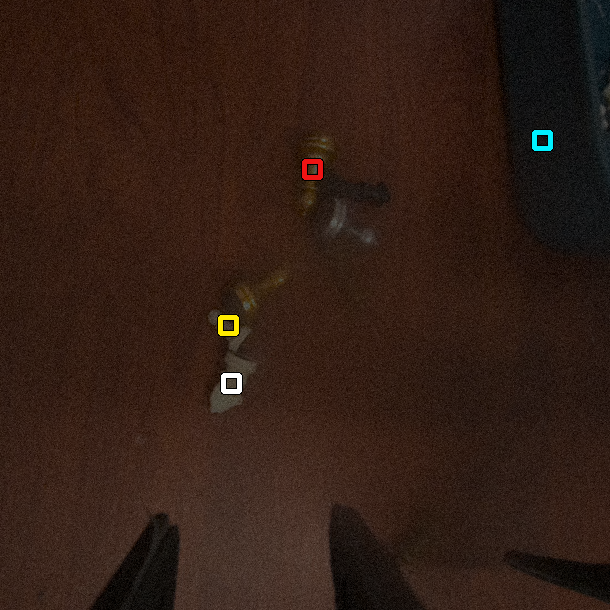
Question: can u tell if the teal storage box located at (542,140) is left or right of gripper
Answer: right

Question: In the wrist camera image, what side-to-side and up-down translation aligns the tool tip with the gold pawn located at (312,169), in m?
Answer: right by 0.032 and up by 0.054

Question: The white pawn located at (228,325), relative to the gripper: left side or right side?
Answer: left

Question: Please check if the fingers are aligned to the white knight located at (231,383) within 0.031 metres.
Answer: No

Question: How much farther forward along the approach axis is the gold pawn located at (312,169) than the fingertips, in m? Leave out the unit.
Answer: 0.175

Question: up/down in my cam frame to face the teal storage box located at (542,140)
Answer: up

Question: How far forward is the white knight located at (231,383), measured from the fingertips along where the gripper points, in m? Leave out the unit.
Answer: 0.100

